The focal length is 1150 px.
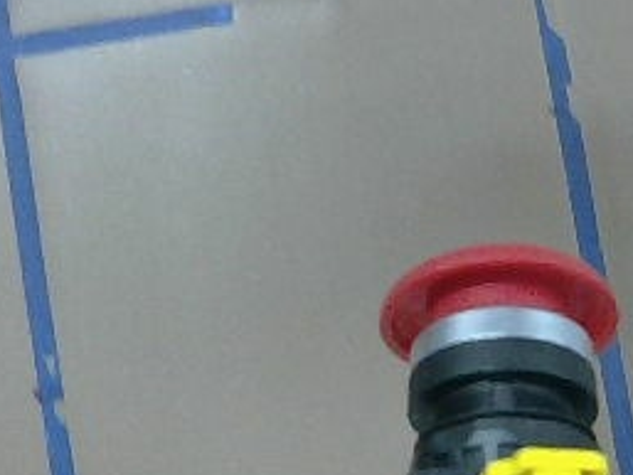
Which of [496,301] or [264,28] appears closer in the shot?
[496,301]

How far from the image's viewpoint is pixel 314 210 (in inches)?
19.79

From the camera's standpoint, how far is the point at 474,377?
0.168 meters

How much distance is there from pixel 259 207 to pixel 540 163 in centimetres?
12.5

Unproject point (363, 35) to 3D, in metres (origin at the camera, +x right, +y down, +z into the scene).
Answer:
(0.021, -0.089, 0.506)

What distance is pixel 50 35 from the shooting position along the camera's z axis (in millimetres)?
517

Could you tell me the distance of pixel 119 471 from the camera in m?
0.502

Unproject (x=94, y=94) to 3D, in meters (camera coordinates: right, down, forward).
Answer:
(-0.097, -0.063, 0.513)

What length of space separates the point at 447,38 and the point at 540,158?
6.8 cm

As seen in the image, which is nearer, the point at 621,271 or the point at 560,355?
the point at 560,355

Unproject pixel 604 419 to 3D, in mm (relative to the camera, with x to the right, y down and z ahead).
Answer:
(124, 79, 487)

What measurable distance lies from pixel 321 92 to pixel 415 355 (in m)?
0.338

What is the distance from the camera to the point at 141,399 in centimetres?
50.3

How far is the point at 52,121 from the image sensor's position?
0.514 metres

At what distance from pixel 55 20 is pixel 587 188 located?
9.68 inches

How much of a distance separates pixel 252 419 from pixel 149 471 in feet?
0.161

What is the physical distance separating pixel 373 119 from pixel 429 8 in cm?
5.6

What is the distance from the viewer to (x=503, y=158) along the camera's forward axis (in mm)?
498

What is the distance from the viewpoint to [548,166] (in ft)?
1.627

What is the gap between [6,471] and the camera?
19.91 inches
